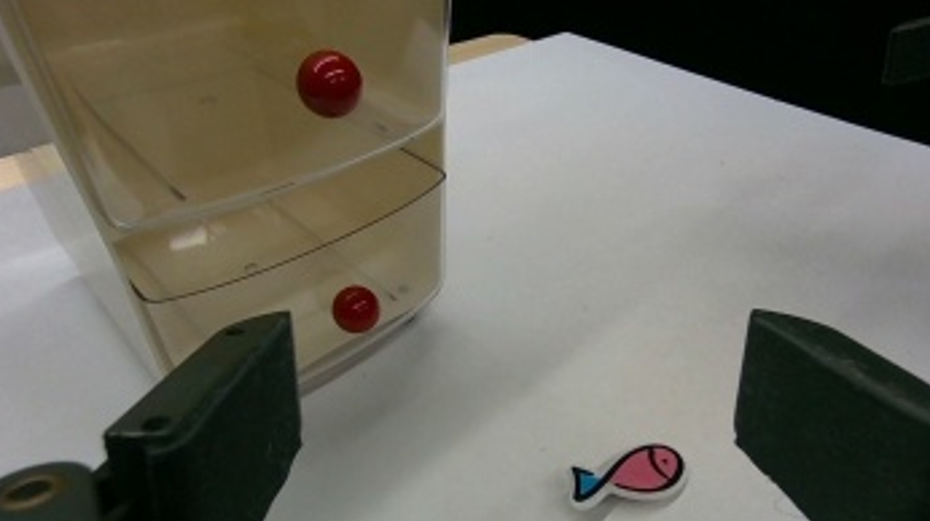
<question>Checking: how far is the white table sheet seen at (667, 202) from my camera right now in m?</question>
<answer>0.384</answer>
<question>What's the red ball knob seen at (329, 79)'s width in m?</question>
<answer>0.017</answer>
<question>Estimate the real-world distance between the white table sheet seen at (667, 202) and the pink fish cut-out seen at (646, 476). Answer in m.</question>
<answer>0.220</answer>
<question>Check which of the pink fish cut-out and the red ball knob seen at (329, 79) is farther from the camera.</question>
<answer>pink fish cut-out</answer>
